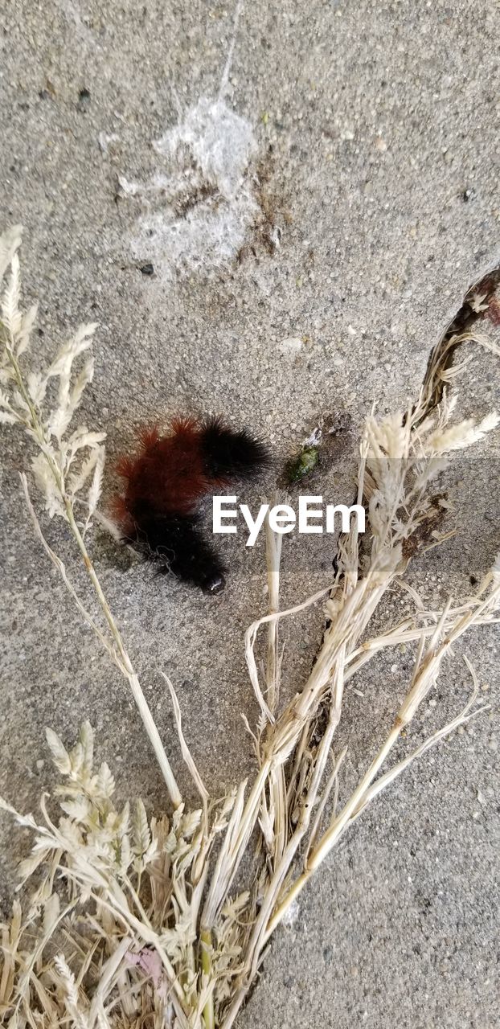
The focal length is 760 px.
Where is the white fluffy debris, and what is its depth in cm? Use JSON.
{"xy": [198, 191], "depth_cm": 15.9}
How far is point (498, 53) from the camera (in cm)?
15.2
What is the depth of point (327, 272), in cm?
16.2
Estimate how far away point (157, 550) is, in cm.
16.2
